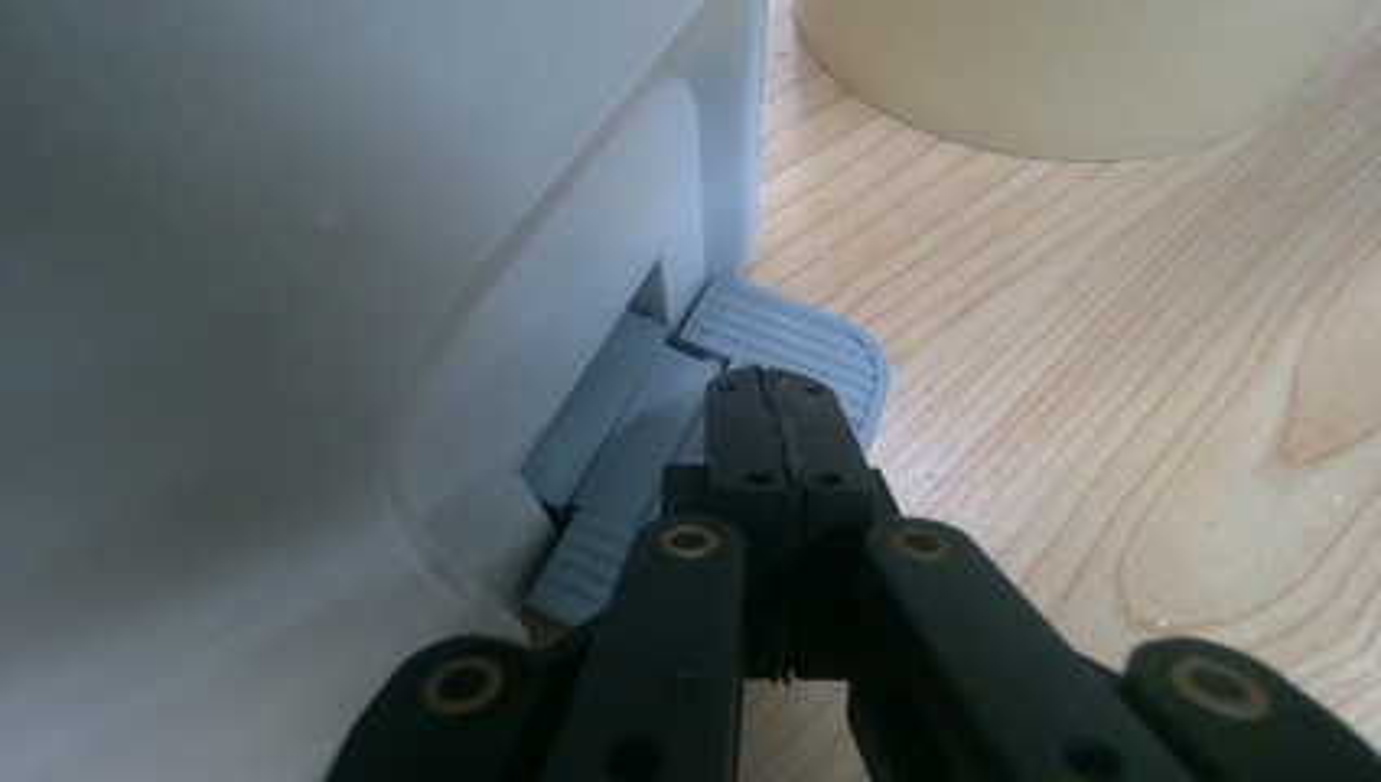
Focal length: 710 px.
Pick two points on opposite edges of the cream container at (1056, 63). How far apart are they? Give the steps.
Physical size: about 10.1 cm
Edges: (838, 81), (1307, 81)
Apparent size = 1307 - 838 = 469 px
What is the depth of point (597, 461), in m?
0.11
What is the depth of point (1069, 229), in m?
0.14
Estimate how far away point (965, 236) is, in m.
0.15
